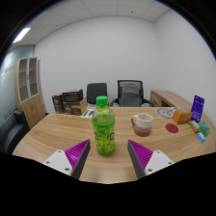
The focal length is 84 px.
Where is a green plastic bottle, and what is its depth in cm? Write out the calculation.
Location: (103, 127)
Edge pixels: (92, 126), (114, 126)
Span in pixels = 114 − 92 = 22 px
Physical span ≈ 5.6 cm
Distance = focal length × physical span / span in pixels = 84 × 5.6 / 22 = 21.4 cm
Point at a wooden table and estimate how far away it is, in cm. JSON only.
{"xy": [58, 135], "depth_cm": 35.5}
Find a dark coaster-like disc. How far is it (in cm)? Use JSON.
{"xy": [171, 128], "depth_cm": 34.5}
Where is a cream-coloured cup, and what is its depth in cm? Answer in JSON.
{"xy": [143, 123], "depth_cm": 31.5}
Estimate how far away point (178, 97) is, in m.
0.870
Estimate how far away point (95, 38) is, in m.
1.261
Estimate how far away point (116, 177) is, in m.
0.181
